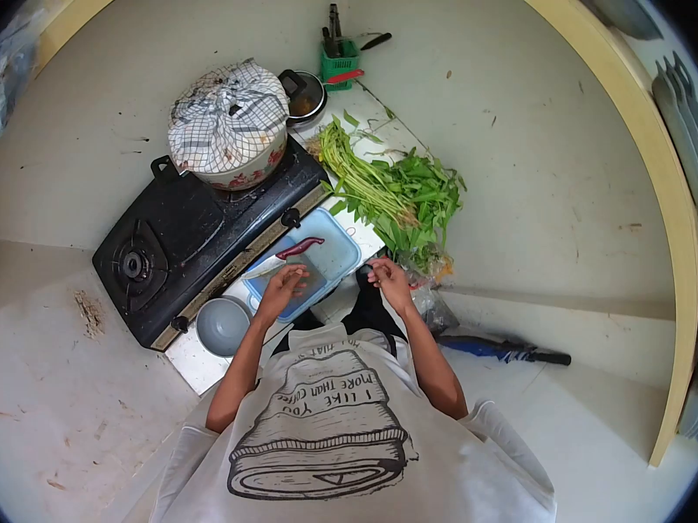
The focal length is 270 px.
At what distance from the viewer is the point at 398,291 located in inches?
22.66

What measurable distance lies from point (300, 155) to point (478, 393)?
118.0 cm

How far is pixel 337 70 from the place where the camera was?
0.677m

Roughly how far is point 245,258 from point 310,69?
642 mm

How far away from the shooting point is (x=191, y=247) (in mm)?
588

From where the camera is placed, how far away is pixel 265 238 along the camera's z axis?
0.668 m

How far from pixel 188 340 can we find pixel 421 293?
51.24 inches

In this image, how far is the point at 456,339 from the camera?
1358 millimetres

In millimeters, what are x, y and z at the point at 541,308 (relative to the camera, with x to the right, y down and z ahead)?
(677, 155, 752)

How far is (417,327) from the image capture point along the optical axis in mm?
513

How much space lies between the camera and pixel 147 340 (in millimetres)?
582

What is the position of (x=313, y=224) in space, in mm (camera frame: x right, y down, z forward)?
(-101, -106, 749)

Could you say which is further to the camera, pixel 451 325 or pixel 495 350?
pixel 451 325

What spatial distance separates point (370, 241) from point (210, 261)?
441mm

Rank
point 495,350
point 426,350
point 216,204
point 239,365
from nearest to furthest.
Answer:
point 239,365
point 426,350
point 216,204
point 495,350

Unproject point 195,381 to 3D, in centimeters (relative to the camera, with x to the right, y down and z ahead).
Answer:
(-49.3, 38.5, 69.8)

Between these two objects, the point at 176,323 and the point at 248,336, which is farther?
the point at 176,323

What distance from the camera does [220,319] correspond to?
699 millimetres

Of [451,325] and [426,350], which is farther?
[451,325]

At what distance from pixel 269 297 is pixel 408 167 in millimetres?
470

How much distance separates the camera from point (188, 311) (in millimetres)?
623

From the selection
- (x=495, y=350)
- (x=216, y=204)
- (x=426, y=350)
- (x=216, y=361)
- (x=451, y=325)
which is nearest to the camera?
(x=426, y=350)

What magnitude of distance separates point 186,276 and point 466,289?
3.884 ft
